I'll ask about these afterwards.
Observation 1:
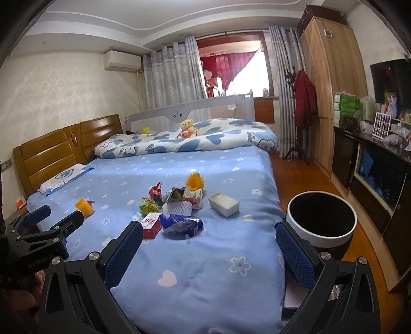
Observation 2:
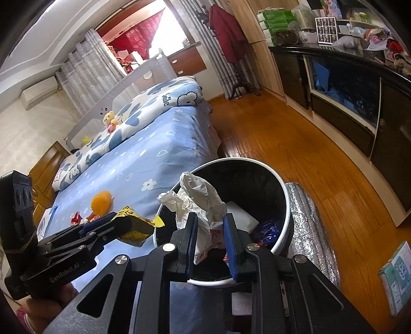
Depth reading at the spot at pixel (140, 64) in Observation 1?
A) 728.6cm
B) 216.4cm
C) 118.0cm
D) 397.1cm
B
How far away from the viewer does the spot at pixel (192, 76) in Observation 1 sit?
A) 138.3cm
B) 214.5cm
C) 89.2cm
B
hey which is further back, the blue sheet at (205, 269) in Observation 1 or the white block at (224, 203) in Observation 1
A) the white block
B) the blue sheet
A
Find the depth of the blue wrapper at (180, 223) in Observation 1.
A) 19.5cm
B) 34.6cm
B
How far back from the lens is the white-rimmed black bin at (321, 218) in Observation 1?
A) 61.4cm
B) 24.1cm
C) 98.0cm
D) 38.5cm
D
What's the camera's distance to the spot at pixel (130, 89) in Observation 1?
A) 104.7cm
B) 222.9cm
B
